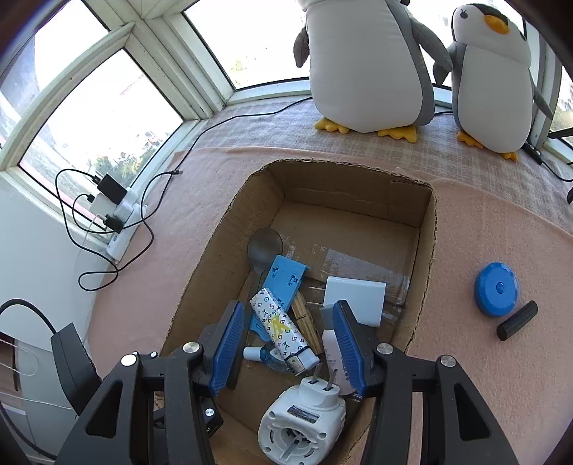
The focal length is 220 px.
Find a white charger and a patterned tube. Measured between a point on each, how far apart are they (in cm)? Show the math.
White charger: pixel (354, 297), depth ≈ 15.7 cm
Patterned tube: pixel (275, 322), depth ≈ 17.3 cm
Gap in the image plane ≈ 6.4 cm
Depth gap = 17.3 − 15.7 = 1.6 cm
Distance = √(gap in the image plane² + depth gap²) = √(6.4² + 1.6²) = 6.6 cm
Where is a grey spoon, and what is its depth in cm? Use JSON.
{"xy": [265, 246], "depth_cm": 21.9}
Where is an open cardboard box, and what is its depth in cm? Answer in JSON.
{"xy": [358, 200], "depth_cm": 20.0}
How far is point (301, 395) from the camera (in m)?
0.129
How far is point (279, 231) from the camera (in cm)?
23.8
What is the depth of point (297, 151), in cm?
29.2
